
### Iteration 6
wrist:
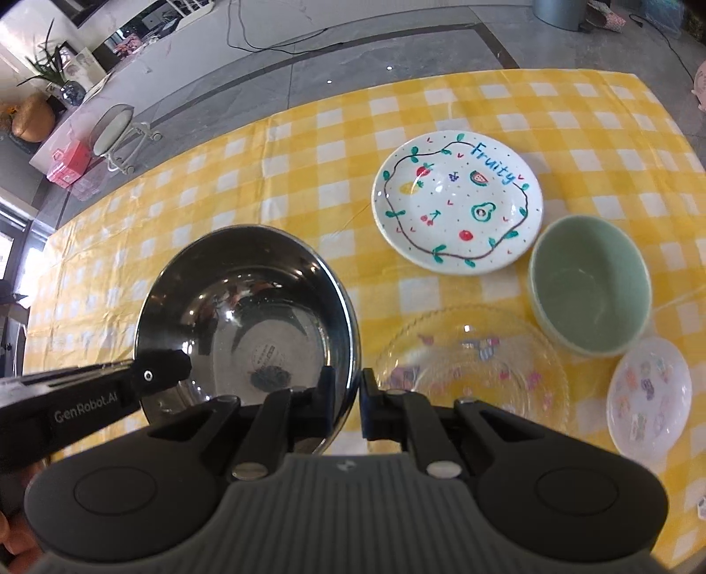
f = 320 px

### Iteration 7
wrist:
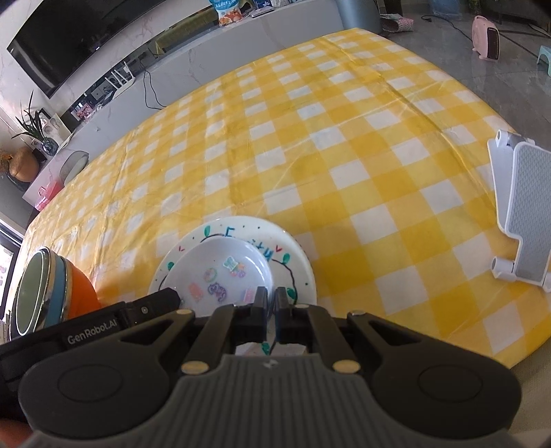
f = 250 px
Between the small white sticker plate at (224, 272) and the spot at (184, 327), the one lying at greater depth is the small white sticker plate at (224, 272).
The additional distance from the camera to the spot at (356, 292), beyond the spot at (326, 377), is 114 millimeters.
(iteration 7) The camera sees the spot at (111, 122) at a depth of 1461 millimeters.
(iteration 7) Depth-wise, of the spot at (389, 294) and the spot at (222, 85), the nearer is the spot at (389, 294).
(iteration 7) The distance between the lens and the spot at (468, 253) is 145 millimeters.
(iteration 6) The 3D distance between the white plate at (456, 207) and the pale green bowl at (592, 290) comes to 131 millimeters.
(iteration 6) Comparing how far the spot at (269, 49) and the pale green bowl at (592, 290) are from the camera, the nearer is the pale green bowl at (592, 290).
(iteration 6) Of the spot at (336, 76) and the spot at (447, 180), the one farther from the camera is the spot at (336, 76).
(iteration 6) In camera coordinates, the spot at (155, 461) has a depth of 53 millimeters.
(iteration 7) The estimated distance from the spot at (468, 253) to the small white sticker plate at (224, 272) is 176 millimeters.
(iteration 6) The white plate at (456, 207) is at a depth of 259 millimeters.
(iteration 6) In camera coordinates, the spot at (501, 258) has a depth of 231 millimeters.
